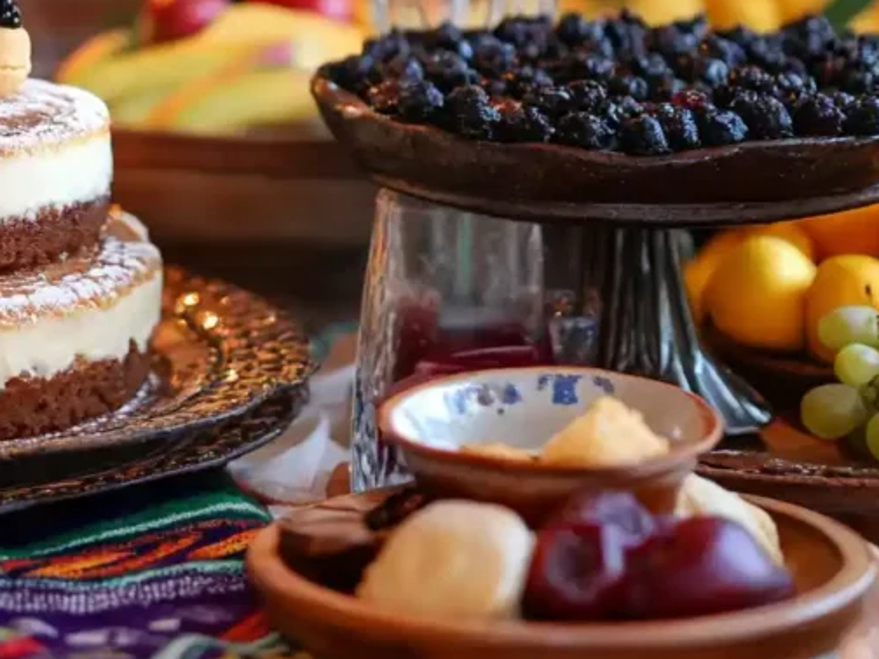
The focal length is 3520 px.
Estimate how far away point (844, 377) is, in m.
1.37
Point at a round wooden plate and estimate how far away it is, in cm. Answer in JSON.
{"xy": [633, 178], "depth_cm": 131.8}
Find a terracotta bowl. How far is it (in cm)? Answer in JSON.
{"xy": [529, 431], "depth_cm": 122.2}
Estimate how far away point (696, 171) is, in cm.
131.7
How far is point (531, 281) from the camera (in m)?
1.39
